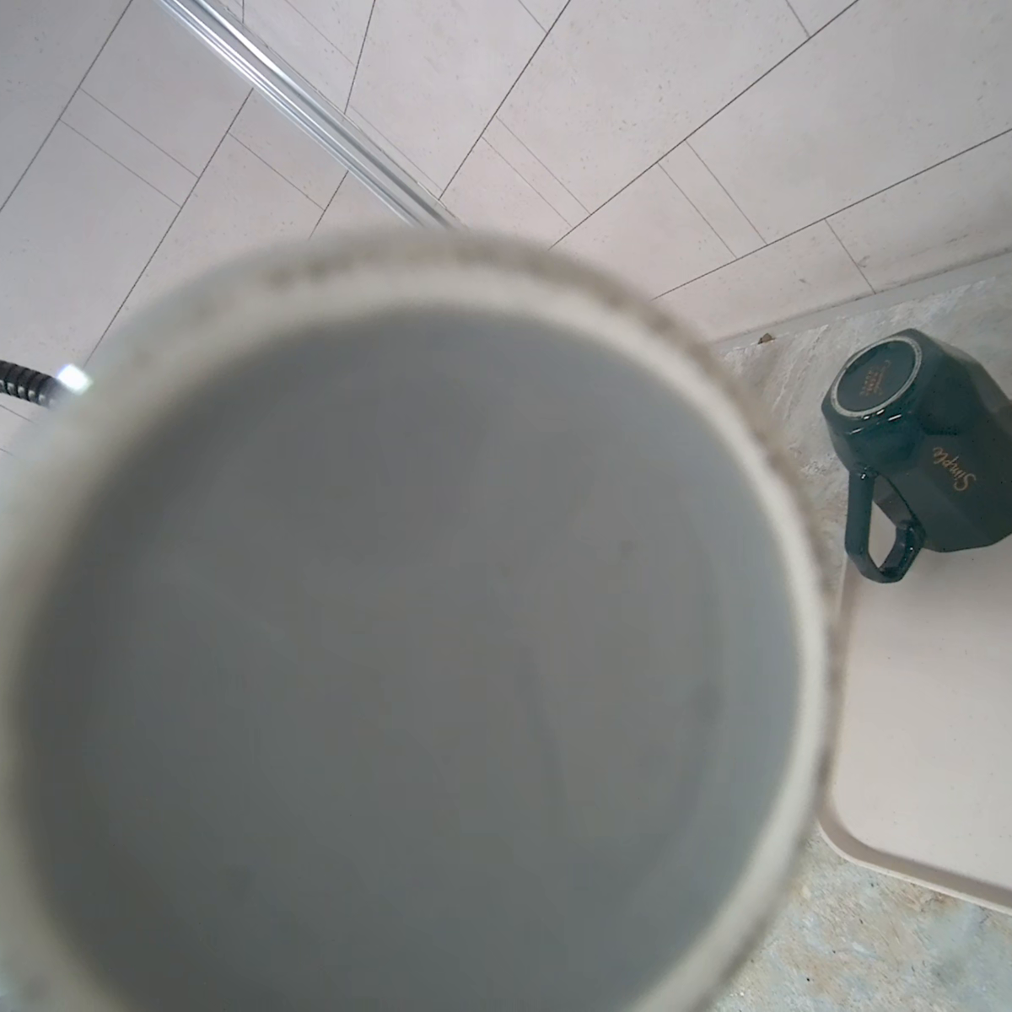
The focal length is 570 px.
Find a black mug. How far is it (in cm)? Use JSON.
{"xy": [935, 444], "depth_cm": 30.1}
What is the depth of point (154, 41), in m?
0.632
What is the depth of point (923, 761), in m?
0.316
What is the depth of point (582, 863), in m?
0.067
